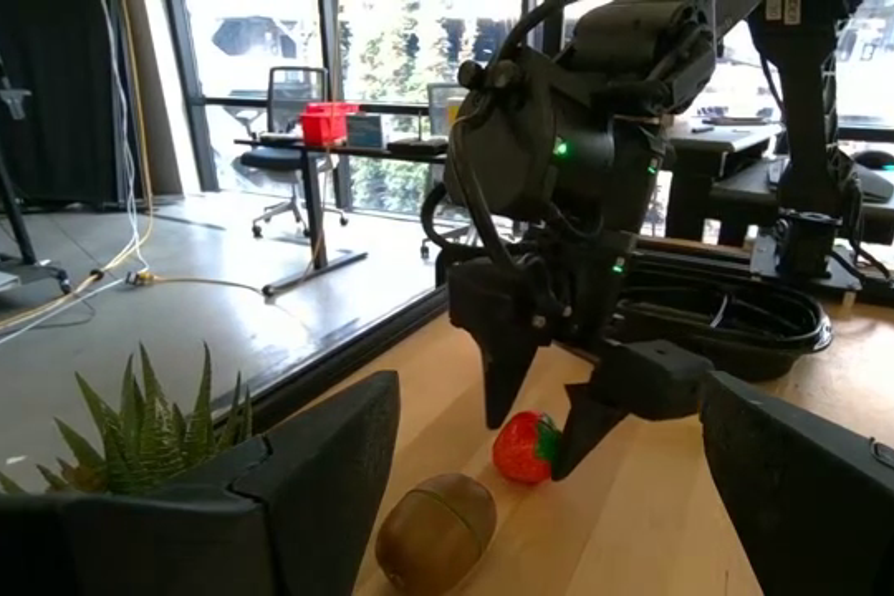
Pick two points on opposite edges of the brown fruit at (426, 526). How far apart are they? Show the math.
Physical size ≈ 4.6 cm
Edges: (399, 504), (472, 563)
Apparent size = sqrt((472 - 399)^2 + (563 - 504)^2) = 94 px
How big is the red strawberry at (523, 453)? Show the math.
Physical size ≈ 4.4 cm
Edges: (516, 481), (534, 412)
Apparent size = sqrt((534 - 516)^2 + (481 - 412)^2) = 71 px
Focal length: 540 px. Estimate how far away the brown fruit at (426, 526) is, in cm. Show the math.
Depth = focal length * physical size / apparent size = 540 * 4.6 / 94 = 26.4 cm
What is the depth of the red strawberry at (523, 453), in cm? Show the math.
Depth = focal length * physical size / apparent size = 540 * 4.4 / 71 = 33.5 cm
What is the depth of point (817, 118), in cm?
52.2
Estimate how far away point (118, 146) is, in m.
3.353
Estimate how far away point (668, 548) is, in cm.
29.8
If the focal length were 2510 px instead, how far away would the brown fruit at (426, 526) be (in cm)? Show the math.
Depth = focal length * physical size / apparent size = 2510 * 4.6 / 94 = 122.8 cm
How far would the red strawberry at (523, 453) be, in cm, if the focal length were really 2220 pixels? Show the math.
Depth = focal length * physical size / apparent size = 2220 * 4.4 / 71 = 137.6 cm
